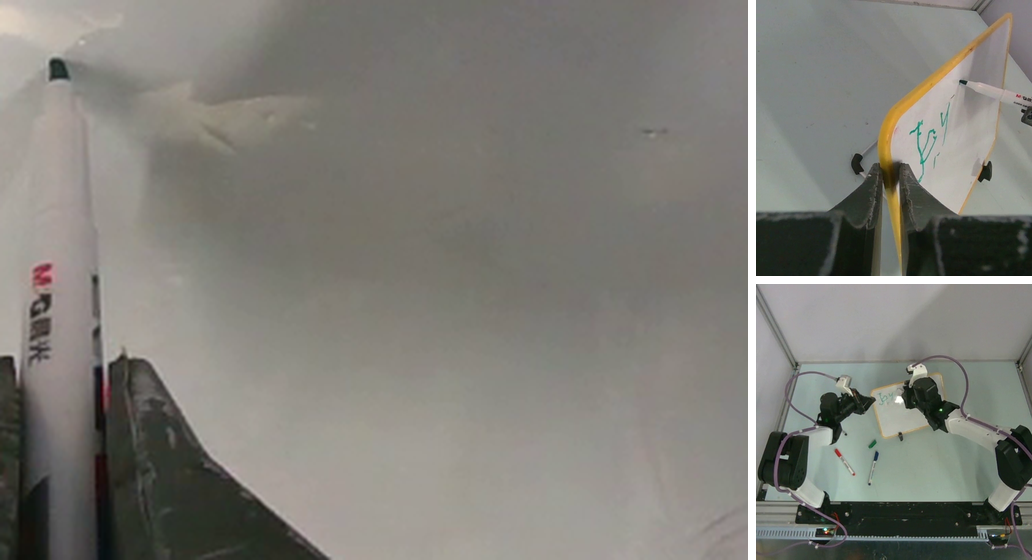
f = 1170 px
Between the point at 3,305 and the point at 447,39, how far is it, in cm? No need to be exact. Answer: It comes to 9 cm.
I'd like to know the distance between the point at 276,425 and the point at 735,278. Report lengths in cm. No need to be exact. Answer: Estimated: 8 cm.
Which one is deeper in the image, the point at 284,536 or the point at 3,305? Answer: I'd go with the point at 3,305.
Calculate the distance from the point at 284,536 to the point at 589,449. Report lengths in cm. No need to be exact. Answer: Around 13 cm.
